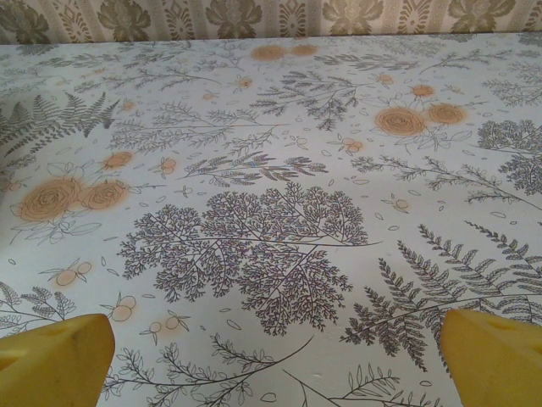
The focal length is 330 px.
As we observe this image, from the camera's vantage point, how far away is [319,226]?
212 millimetres

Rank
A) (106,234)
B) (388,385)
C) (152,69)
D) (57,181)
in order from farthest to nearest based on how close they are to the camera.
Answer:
(152,69)
(57,181)
(106,234)
(388,385)

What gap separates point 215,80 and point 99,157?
14.2 cm

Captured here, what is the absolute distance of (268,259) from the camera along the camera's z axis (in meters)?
0.198

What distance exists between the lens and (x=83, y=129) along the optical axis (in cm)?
30.1

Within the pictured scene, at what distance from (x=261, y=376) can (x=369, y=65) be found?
1.024 feet

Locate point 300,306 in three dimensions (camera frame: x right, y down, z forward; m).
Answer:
(0.014, 0.056, 0.178)

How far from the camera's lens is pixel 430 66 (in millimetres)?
336

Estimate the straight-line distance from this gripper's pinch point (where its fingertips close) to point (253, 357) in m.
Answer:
0.081

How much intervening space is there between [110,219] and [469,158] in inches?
10.37

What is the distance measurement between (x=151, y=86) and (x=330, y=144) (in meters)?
0.207

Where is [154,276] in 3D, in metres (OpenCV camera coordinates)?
(-0.071, 0.044, 0.196)

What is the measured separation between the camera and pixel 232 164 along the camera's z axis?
0.256m

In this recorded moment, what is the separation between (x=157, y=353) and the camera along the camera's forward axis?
166mm

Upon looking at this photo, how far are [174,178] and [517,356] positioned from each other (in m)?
0.228

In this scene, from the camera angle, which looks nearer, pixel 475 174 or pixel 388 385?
pixel 388 385

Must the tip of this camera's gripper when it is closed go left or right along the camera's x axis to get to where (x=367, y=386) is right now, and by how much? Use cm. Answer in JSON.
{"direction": "right", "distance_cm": 4.2}

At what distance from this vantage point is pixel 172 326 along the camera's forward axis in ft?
0.575

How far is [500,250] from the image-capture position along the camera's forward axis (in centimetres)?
19.2

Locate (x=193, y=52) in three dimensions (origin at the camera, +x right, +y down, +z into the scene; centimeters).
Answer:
(-9.5, -17.9, 39.1)

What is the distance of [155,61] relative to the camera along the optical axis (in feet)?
1.254

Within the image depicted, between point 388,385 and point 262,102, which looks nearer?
point 388,385

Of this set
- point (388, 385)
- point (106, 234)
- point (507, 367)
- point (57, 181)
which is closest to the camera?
point (507, 367)

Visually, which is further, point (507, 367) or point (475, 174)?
point (475, 174)

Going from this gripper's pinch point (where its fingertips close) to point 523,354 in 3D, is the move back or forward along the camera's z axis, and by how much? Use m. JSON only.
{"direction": "back", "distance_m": 0.028}

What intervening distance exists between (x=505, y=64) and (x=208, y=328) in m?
0.373

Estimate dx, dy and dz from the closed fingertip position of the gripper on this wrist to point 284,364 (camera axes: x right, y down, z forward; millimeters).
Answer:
(4, 42, 66)
